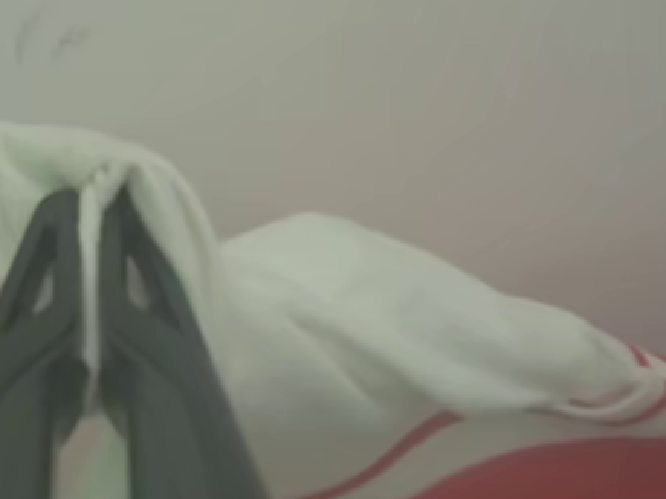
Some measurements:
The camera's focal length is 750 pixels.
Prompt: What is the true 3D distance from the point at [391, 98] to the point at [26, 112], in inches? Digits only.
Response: 4.9

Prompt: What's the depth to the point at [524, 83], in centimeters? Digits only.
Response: 29.0

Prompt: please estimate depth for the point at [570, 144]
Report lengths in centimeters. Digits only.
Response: 31.0

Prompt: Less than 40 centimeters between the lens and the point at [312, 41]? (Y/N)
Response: Y

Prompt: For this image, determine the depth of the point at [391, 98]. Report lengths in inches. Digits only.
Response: 10.6

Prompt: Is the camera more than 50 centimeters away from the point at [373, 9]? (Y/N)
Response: N

